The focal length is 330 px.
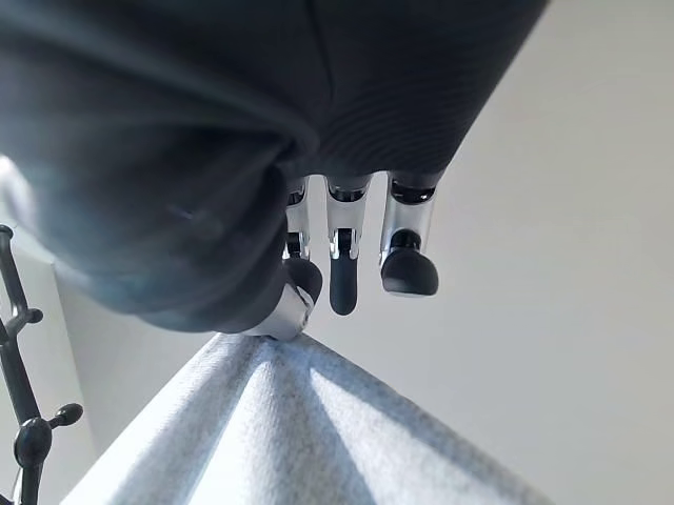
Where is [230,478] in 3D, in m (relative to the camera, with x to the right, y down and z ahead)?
(-0.022, 0.050, 0.079)

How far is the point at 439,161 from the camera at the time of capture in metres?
0.09

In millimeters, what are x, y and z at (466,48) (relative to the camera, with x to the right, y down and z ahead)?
(23, -35, 54)

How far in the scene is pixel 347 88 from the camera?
0.195ft

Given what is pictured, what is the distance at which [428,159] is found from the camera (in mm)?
85

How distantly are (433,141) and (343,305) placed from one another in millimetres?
107

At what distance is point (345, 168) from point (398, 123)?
19 mm

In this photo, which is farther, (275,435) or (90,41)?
(275,435)

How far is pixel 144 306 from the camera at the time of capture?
0.07 m

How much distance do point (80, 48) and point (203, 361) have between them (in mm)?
81

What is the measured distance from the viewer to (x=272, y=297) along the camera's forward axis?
8.6 cm

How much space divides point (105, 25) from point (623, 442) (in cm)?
63.3

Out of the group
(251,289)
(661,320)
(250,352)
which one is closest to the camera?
(251,289)

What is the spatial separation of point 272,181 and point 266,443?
6.4 cm

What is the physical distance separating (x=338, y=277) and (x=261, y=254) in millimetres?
94

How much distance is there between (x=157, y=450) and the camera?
80 mm

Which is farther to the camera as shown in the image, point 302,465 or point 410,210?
point 410,210

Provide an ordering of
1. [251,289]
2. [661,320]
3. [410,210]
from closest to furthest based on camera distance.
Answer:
[251,289]
[410,210]
[661,320]

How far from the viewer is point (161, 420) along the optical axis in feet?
0.28

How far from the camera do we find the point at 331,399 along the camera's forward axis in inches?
3.65

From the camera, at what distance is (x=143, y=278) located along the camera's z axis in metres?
0.06

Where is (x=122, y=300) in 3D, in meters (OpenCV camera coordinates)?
(-0.039, 0.006, 0.066)

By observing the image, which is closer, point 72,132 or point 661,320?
point 72,132
